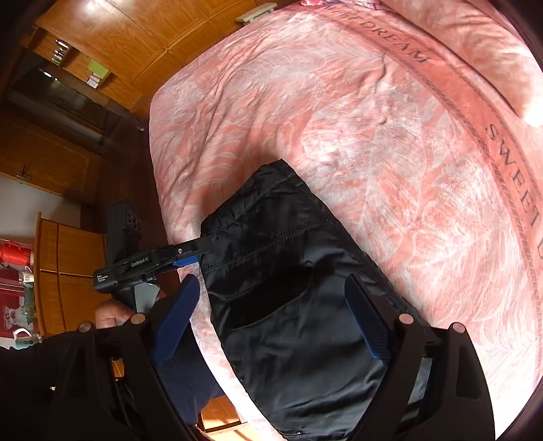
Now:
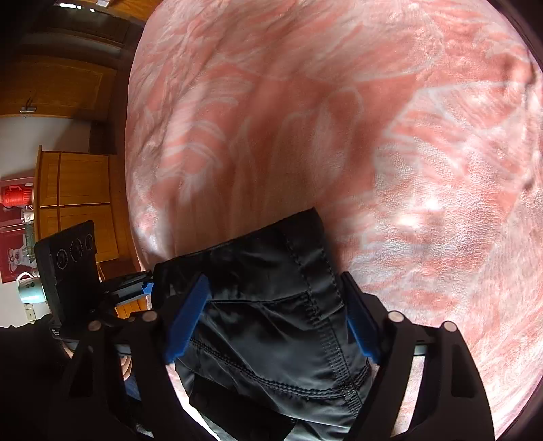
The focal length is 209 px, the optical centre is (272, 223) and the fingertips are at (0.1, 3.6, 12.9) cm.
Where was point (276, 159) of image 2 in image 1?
[264, 156]
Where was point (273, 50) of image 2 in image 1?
[253, 115]
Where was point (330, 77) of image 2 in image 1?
[279, 121]
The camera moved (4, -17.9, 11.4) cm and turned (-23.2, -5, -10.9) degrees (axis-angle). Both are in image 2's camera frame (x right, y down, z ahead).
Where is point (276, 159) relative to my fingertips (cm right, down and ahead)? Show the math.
Same point in image 1: (264, 156)
Lens distortion: small
With the camera's turn undone = (264, 156) rotated by (23.2, 5, 10.9) degrees = (309, 43)
Shift in y = 43 − 159 = -116 px
Pixels from centre = 43 − 223 = -180 px
Depth = (focal length × move down − pixels from centre × move ahead) / shift = (209 × (-17.9) − (-180) × 11.4) / (-116) = (-3741.1 − (-2052)) / (-116) = -1689.1 / (-116) = 14.6 cm
Right of the camera = (x − centre x) × depth / focal length = (276 − 272) × 14.6 / 209 = 0.3 cm
Down from the camera = (y − centre y) × depth / focal length = (159 − 223) × 14.6 / 209 = -4.5 cm
From the fingertips = (right, down, depth) − fingertips = (0.3, -4.5, 14.6) − (0.1, 3.6, 12.9) = (0.2, -8.1, 1.7) cm
Between the fingers? no
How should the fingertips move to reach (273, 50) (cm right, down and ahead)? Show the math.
Same point in image 1: (253, 115)
Lens distortion: too large to triangulate
Estimated depth ≈ 13.0 cm
Right of the camera ≈ 0.1 cm
Down from the camera ≈ -14.5 cm
From the fingertips = (right, down, depth) − fingertips = (0.1, -14.5, 13.0) − (0.1, 3.6, 12.9) = (0.0, -18.1, 0.1) cm
Between the fingers? no
